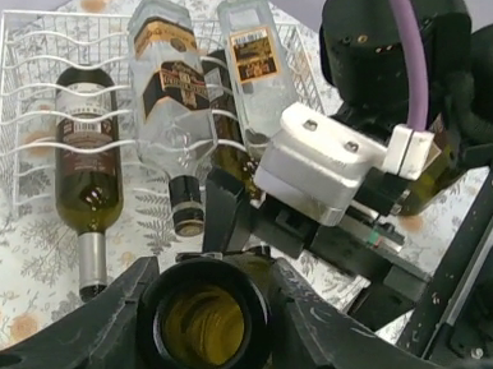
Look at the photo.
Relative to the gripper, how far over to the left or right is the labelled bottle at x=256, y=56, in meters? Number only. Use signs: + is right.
+0.042
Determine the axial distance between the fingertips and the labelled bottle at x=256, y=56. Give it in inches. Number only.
15.4
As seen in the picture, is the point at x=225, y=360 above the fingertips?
no
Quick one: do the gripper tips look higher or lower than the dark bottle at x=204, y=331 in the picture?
higher
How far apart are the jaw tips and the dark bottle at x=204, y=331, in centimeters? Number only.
3.2
